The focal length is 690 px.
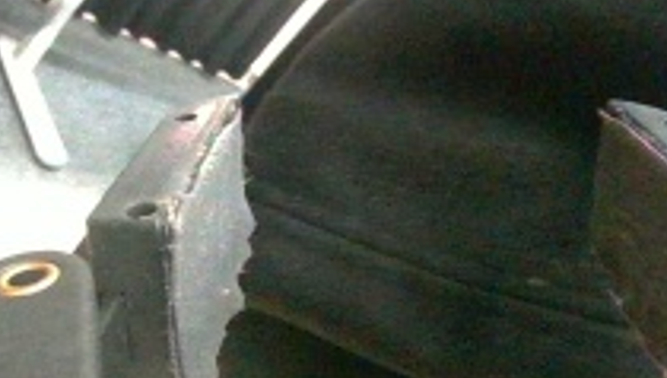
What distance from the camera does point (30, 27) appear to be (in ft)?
6.693

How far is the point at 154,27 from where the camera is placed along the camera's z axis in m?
2.392

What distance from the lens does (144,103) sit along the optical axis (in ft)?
7.237

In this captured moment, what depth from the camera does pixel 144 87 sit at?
230.4 cm

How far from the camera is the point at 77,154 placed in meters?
1.733
